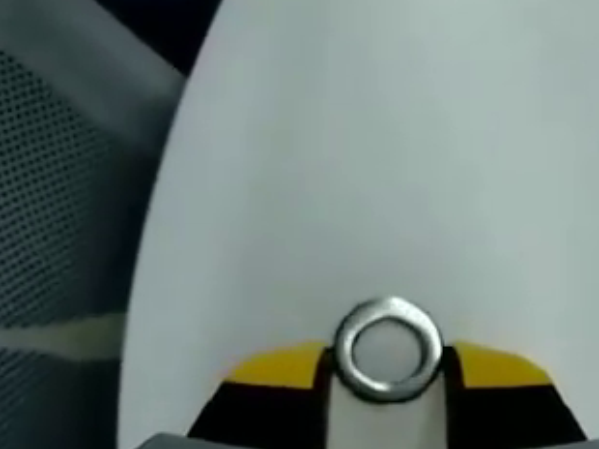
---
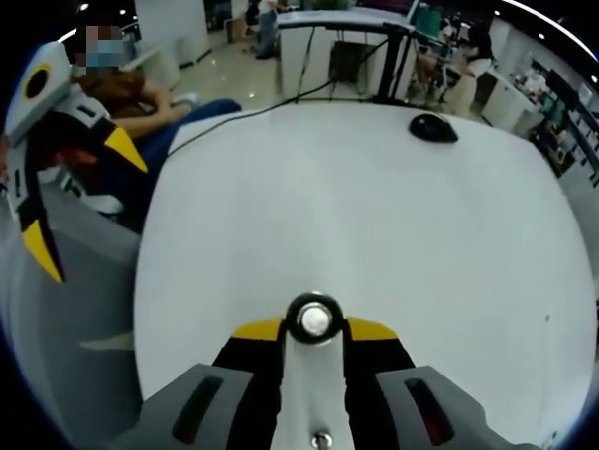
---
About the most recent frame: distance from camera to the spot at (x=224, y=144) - 29.6 cm.
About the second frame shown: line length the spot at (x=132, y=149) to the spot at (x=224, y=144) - 19.0 cm.
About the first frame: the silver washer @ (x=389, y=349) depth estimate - 13.0 cm.
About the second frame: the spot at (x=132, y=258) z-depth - 21.4 cm.
